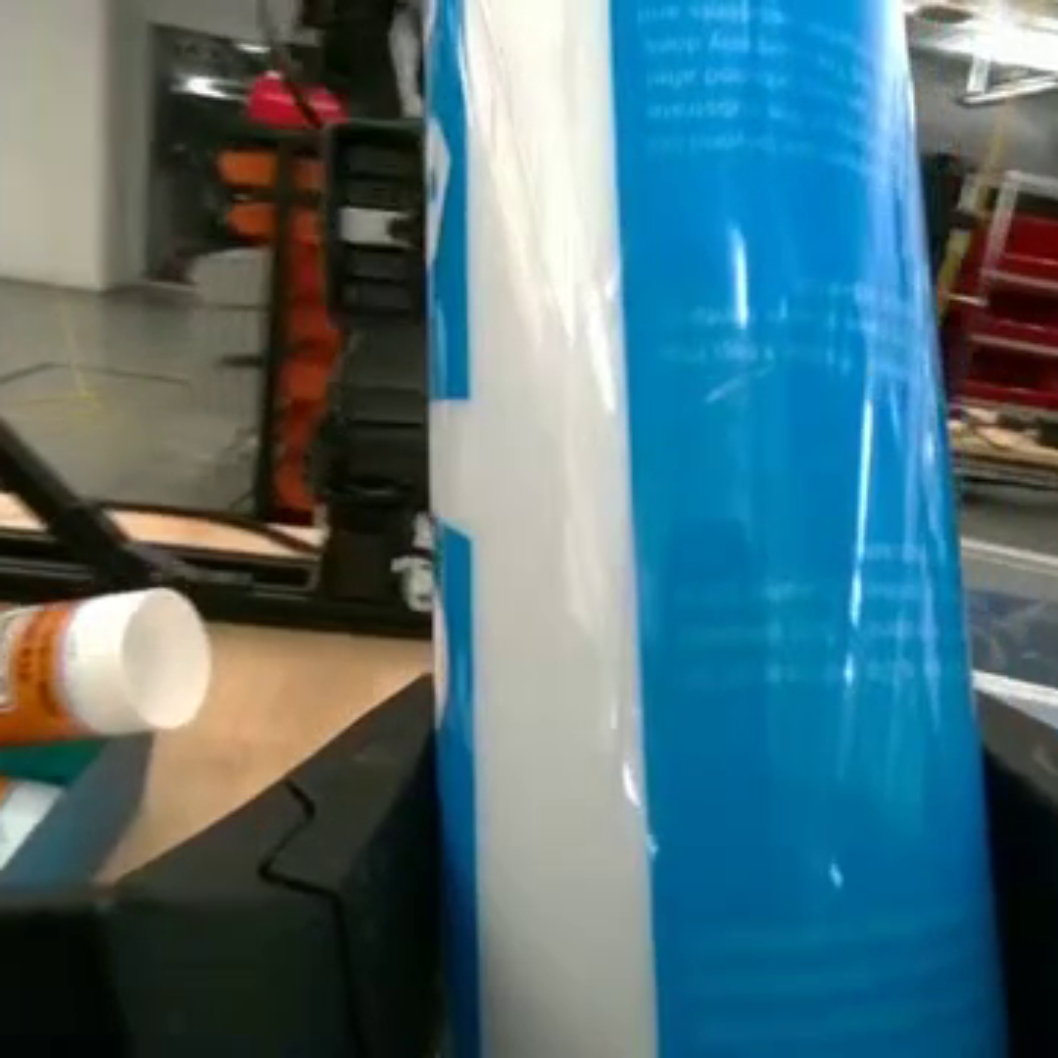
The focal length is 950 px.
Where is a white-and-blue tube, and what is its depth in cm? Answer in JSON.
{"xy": [712, 783], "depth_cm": 6.8}
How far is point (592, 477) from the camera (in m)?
0.072
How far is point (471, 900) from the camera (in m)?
0.073
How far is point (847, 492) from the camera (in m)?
0.072
